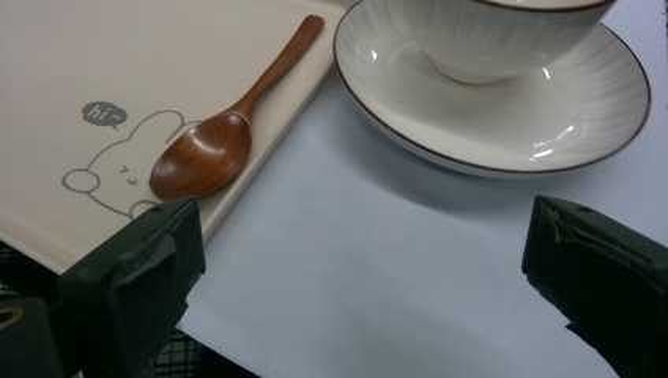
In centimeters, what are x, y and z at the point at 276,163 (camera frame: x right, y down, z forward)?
(-3.3, -1.5, 19.7)

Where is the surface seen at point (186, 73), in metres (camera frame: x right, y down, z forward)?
(-0.102, -0.080, 0.237)

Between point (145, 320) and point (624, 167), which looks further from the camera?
point (624, 167)

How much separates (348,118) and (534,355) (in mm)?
156

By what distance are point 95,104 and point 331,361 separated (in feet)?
0.701

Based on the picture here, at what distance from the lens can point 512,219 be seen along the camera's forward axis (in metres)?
0.180

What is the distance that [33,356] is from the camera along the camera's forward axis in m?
0.049

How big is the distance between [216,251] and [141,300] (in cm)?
10.7

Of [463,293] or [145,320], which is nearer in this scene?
[145,320]

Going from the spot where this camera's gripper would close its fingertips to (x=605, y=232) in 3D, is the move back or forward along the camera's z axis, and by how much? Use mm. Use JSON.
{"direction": "back", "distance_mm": 43}

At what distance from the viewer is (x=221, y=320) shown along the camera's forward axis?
151mm

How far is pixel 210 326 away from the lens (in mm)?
149

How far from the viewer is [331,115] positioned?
21.8cm

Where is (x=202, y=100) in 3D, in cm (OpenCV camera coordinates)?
(-8.5, -5.8, 22.2)

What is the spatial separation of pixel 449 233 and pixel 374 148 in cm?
6.5

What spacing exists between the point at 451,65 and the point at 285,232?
136 millimetres

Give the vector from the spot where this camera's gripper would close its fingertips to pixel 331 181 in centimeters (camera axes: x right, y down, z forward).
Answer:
(-1.0, -1.0, 7.9)

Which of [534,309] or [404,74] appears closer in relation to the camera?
[534,309]

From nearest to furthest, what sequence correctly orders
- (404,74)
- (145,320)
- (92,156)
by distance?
1. (145,320)
2. (92,156)
3. (404,74)

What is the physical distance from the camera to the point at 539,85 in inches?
8.83

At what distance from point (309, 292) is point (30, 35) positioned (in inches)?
11.56

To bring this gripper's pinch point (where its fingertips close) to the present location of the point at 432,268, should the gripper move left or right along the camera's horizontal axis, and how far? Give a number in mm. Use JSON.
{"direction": "right", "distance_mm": 39}

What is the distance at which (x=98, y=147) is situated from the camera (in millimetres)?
201

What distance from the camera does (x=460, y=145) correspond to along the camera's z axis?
19.7cm

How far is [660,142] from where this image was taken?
21.1cm

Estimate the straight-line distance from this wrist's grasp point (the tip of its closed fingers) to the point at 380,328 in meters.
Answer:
0.068

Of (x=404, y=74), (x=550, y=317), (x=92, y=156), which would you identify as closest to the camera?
(x=550, y=317)
